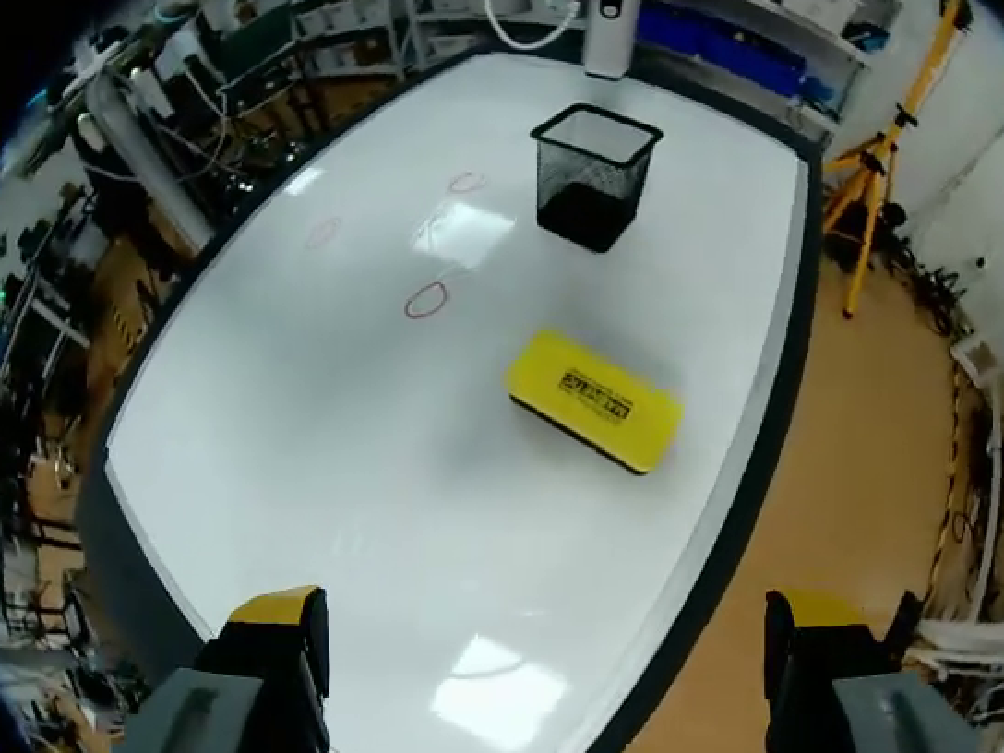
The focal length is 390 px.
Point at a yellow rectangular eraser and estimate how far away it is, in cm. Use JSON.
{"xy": [580, 392], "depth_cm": 23.9}
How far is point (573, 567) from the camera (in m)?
0.233
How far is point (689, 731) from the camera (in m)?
0.827
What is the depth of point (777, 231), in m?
0.328
